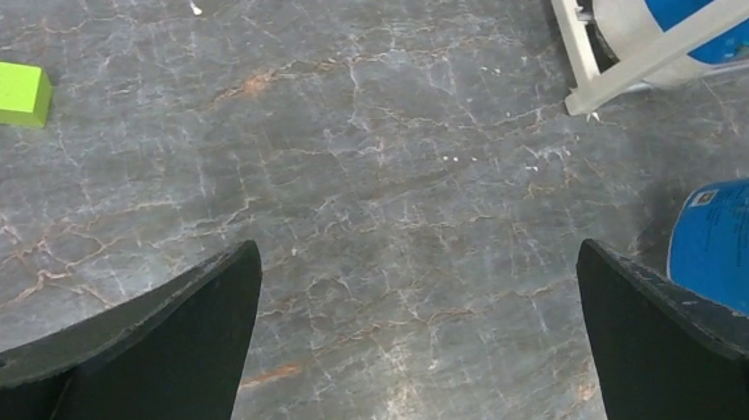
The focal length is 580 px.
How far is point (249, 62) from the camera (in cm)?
34.7
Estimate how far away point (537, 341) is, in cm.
37.1
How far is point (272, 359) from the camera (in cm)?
31.2
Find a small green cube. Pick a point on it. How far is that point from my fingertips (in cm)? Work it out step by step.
Where the fingertips would meet: pixel (419, 256), depth: about 14.9 cm
Small green cube: pixel (12, 92), depth: about 27.6 cm
Ahead = object depth - fingertip depth = 27.6 - 14.9 = 12.7 cm
Right of the fingertips: about -19.9 cm
Down from the fingertips: about -6.4 cm
Distance = sqrt(ahead^2 + right^2 + down^2) = sqrt(12.7^2 + (-19.9)^2 + (-6.4)^2) = 24.5 cm
